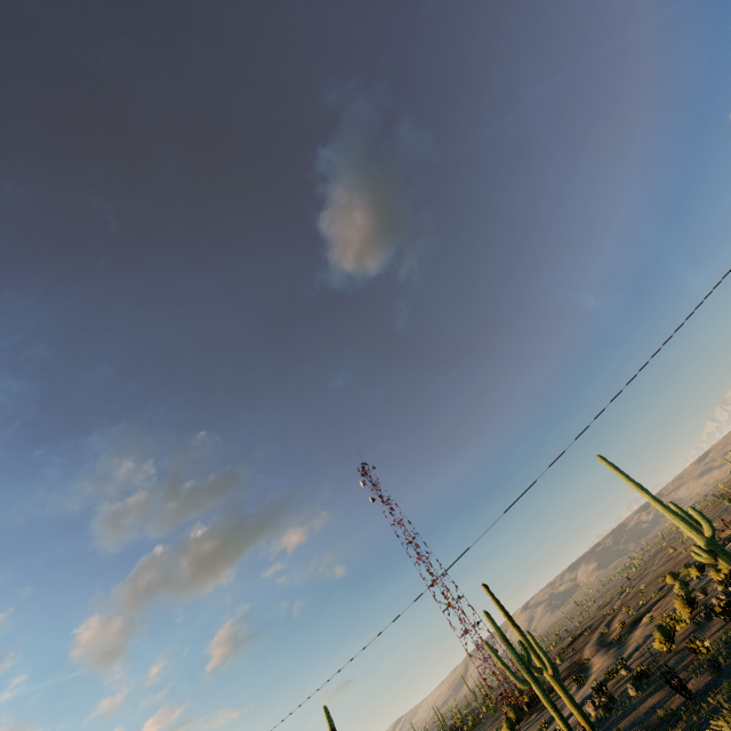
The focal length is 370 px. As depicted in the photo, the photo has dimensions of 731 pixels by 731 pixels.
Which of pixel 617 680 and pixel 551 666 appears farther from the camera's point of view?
pixel 617 680

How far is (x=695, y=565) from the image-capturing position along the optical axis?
53.8 metres

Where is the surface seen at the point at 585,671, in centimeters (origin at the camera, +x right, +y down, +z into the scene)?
(3376, 4692, 5612)

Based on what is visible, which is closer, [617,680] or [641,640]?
[617,680]

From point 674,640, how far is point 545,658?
13202 mm

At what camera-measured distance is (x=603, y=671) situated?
4397cm

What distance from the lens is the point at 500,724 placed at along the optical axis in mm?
70875

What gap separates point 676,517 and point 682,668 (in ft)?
35.4

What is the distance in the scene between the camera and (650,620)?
166 feet

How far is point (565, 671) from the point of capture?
69.9 metres

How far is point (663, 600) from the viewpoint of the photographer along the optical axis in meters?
60.0

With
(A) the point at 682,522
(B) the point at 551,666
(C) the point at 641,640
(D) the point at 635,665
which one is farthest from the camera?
(C) the point at 641,640

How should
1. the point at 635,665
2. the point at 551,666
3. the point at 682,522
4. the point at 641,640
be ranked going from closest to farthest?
the point at 682,522 → the point at 551,666 → the point at 635,665 → the point at 641,640

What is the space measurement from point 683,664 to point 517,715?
4654 centimetres

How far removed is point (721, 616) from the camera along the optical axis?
25062mm

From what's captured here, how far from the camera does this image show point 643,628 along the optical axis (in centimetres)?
5034

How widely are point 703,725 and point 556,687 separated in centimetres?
1116

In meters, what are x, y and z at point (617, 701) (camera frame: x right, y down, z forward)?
(18.24, 24.36, 26.47)

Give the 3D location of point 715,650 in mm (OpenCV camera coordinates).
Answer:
(19994, 16276, 20875)

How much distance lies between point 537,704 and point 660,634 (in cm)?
4821

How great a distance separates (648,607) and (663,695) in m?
59.8

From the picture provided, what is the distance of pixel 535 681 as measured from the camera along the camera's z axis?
22578 mm

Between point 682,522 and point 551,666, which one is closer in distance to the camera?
point 682,522
